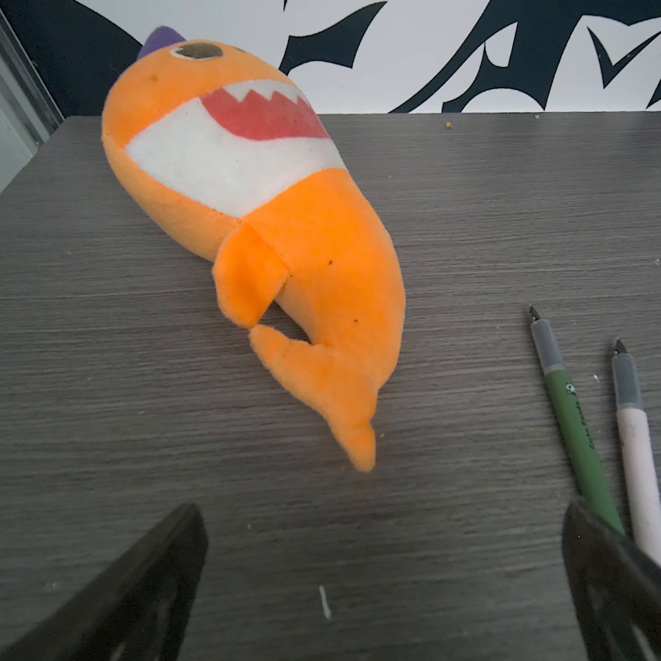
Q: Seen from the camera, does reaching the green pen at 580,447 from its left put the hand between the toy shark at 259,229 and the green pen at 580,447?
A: Yes.
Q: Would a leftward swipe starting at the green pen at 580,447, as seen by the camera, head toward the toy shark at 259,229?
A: Yes.
